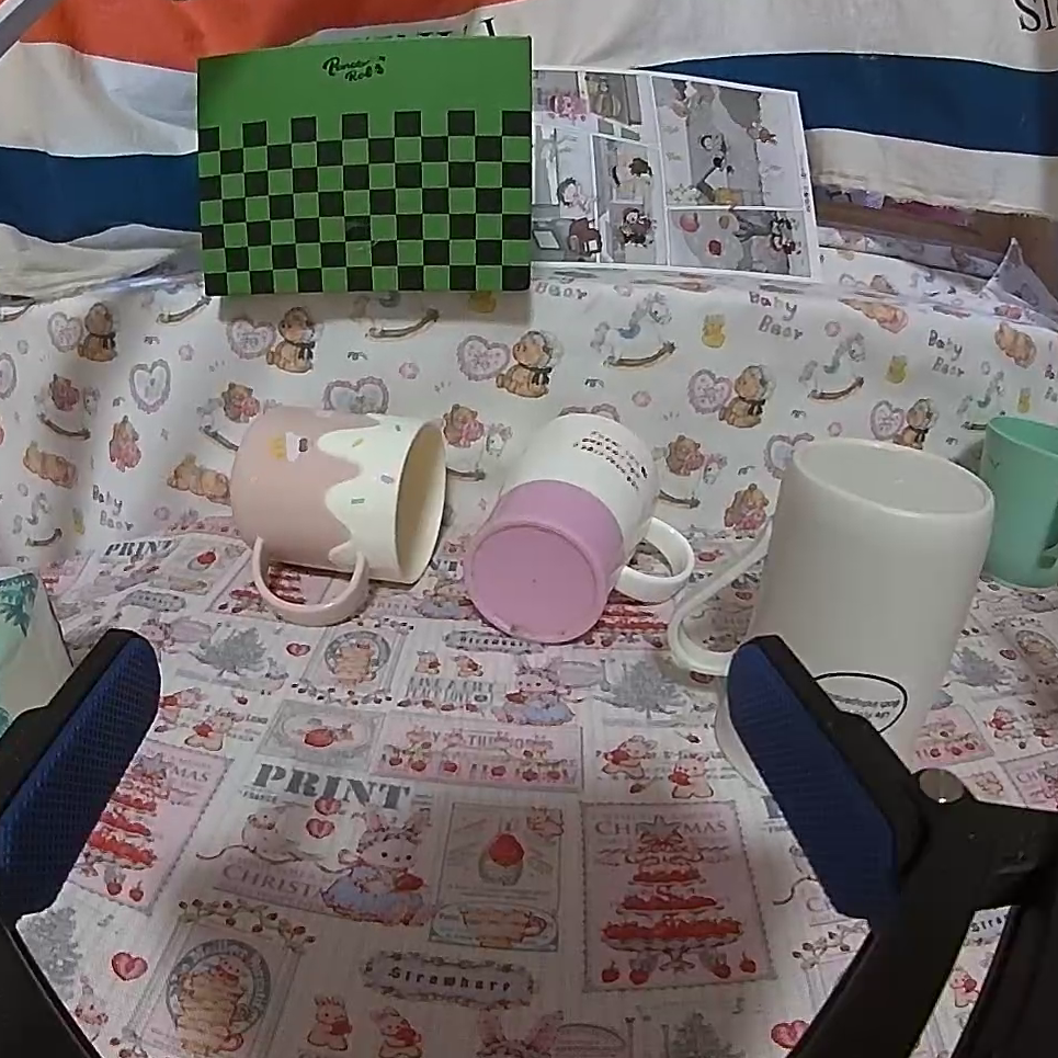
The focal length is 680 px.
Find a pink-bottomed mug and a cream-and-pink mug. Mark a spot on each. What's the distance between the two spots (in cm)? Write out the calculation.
Pink-bottomed mug: at (566, 529), depth ~ 26.4 cm
Cream-and-pink mug: at (341, 493), depth ~ 30.4 cm
Difference in the image plane ~ 9.5 cm
Depth difference = 30.4 - 26.4 = 4.0 cm
Distance = sqrt(difference in the image plane**2 + depth difference**2) = sqrt(9.5**2 + 4.0**2) = 10.3 cm
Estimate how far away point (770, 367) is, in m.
0.358
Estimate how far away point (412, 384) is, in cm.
37.4
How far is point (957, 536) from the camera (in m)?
0.147
